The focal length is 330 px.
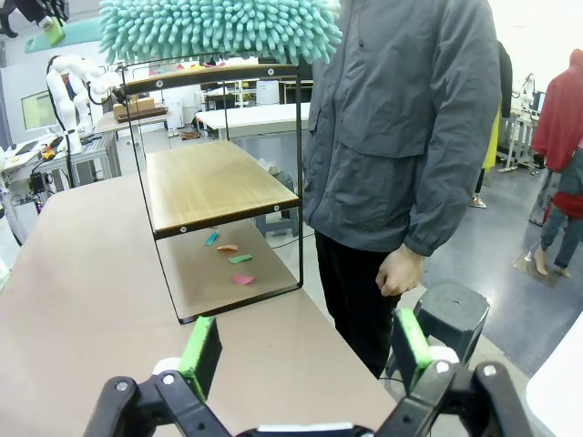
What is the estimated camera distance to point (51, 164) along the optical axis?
72.09 inches

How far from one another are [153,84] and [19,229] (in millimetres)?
2568

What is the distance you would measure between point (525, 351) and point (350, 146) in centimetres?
138.4

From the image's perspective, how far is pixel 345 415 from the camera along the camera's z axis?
0.329 metres

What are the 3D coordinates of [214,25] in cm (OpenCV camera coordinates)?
(-8.4, -21.8, 30.0)

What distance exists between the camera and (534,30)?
3.491m

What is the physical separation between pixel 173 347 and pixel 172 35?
1.311ft

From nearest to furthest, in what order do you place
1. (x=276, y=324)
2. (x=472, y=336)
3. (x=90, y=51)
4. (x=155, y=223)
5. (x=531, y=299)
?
(x=155, y=223), (x=276, y=324), (x=472, y=336), (x=531, y=299), (x=90, y=51)

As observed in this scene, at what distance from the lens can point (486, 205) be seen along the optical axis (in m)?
2.605

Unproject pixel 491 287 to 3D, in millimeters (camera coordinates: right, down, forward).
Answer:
(1159, 349, 1648)

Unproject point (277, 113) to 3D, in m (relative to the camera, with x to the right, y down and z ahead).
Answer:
(-0.101, -0.758, 2.092)

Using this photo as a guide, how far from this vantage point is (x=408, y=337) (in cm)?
11.4

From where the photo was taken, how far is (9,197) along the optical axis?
1.843 metres

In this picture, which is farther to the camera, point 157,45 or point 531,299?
point 531,299

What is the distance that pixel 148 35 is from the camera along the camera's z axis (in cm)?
30.0

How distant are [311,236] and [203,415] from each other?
7.726 ft

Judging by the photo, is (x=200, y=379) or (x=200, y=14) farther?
(x=200, y=14)

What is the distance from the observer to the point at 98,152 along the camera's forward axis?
199.0cm

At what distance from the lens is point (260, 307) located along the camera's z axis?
0.498m

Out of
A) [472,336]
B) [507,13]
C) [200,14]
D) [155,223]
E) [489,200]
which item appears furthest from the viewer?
[507,13]

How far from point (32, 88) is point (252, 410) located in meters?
6.416

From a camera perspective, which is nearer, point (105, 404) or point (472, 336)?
point (105, 404)

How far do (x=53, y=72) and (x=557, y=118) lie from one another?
313.0 centimetres
